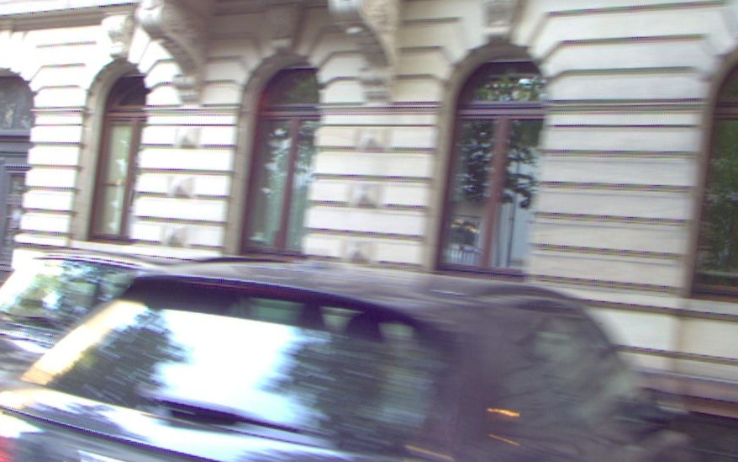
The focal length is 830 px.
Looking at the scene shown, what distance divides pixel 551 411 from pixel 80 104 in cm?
994

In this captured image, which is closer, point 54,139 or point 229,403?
point 229,403

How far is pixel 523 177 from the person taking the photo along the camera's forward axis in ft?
43.1

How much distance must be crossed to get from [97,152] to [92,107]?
1.89ft

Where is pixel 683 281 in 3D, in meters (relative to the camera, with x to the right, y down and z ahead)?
(2.81, 0.44, 7.50)

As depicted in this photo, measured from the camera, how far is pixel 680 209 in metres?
7.53

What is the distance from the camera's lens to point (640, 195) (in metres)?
7.75

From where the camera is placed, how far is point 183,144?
10.2 metres

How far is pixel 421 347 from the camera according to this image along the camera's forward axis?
2083mm

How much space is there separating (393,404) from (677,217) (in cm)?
626

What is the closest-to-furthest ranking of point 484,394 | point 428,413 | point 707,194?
1. point 428,413
2. point 484,394
3. point 707,194

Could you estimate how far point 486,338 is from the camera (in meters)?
2.26

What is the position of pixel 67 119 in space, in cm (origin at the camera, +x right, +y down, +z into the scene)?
(-404, -142, 1127)

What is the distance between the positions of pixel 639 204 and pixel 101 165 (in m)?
7.16

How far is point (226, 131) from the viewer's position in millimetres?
9977

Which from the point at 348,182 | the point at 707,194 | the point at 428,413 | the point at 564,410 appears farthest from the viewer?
the point at 348,182

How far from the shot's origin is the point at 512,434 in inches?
87.4

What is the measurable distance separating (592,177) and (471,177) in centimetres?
327

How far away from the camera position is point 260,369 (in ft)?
6.94

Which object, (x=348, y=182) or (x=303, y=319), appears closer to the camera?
(x=303, y=319)

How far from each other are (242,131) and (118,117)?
2.27m

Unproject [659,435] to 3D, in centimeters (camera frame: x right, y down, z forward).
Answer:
(137, 93, 388)

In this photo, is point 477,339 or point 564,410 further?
point 564,410
